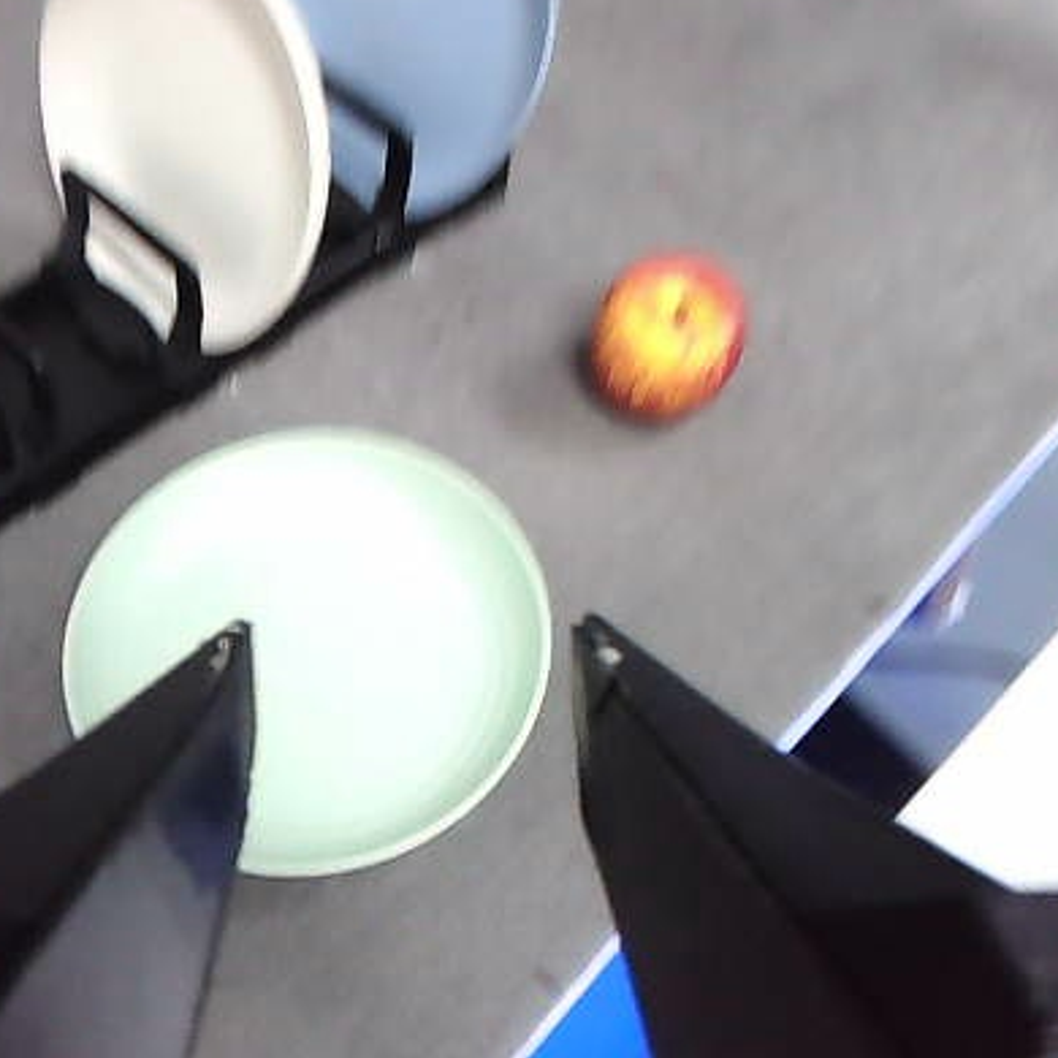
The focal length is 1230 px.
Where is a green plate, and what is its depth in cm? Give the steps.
Position in the image: (381, 573)
Opposite edges: (145, 497), (493, 783)
Span in the image = sqrt((493 - 145)**2 + (783 - 497)**2) = 450 px
Real span ~ 19.8 cm
Distance = focal length * real span / span in the image = 1230 * 19.8 / 450 = 54.1 cm
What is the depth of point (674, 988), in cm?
9.9
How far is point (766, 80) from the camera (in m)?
0.791
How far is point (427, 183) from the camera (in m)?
0.664
